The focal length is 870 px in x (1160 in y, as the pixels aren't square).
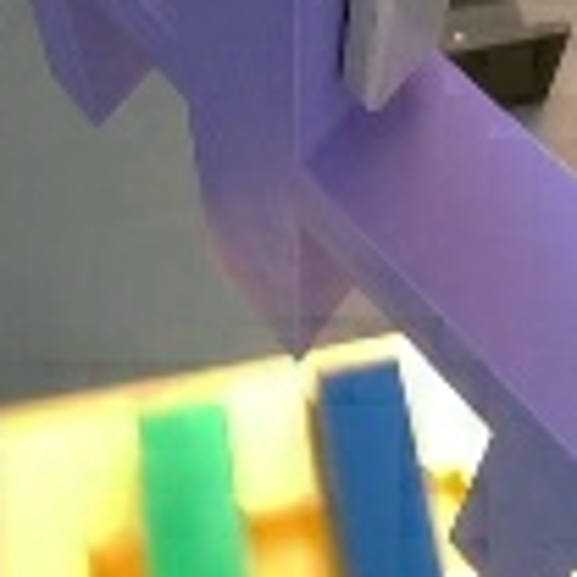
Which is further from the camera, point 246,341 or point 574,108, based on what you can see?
point 574,108

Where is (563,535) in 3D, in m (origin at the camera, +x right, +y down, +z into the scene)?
(0.050, 0.033, 0.166)

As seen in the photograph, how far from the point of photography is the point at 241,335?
0.454 metres

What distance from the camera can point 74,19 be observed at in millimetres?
221

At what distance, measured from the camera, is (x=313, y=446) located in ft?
1.241

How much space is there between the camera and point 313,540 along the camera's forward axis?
367 mm

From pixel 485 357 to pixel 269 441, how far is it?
23.4 centimetres

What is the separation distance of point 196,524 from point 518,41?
0.272 metres

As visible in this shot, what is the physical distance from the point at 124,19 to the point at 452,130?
7.5 cm

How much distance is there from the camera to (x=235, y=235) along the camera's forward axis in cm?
21.4

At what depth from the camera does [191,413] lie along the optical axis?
0.353 m

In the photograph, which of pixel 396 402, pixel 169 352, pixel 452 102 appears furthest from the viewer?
pixel 169 352

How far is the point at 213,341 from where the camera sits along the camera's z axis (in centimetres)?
45.2

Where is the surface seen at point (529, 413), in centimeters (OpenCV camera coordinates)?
(4.0, 1.5, 14.9)

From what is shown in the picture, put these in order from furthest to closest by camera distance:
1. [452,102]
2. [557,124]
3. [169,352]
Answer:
[557,124] → [169,352] → [452,102]

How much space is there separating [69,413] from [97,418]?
0.040 ft

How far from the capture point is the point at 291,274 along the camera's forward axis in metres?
0.201

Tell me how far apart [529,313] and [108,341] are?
32.5 cm

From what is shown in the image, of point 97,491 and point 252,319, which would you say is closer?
point 97,491

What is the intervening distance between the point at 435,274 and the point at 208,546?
0.200 metres

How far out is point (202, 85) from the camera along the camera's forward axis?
17.6 centimetres

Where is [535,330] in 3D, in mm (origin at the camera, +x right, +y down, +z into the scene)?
(42, 5, 152)

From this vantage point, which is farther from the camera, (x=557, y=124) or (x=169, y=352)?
(x=557, y=124)
